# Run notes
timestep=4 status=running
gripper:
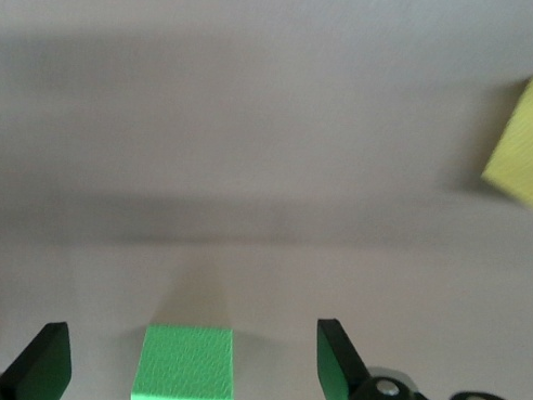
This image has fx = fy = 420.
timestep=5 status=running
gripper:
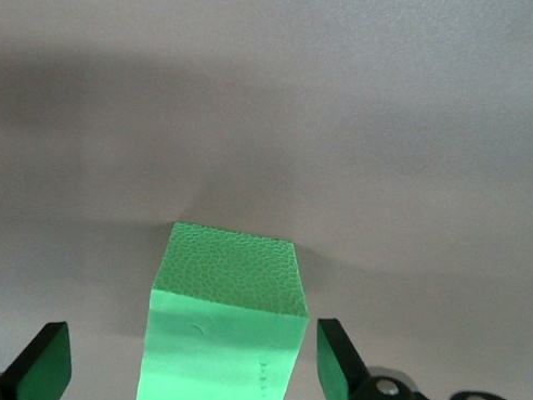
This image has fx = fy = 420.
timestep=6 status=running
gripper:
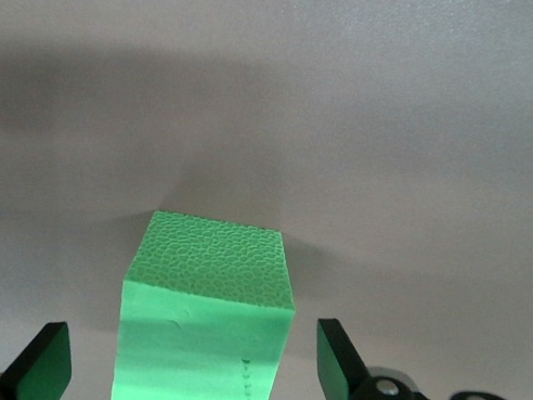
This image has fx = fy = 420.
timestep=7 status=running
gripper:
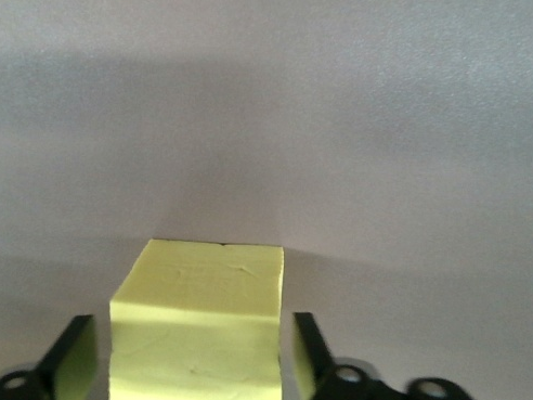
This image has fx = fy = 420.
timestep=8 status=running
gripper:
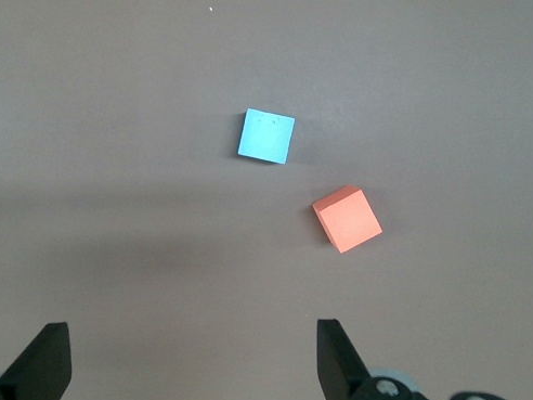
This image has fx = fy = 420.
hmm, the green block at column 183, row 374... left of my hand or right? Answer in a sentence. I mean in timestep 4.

That's left.

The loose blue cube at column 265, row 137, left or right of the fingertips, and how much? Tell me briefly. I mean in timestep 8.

Something like 7.0 centimetres right.

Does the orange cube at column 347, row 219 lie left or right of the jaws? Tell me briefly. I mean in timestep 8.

Confirmed: right.

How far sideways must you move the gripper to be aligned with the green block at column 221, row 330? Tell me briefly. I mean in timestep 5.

Close to 1.1 centimetres right.

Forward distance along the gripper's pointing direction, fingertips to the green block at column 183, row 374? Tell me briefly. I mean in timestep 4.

8.6 centimetres.

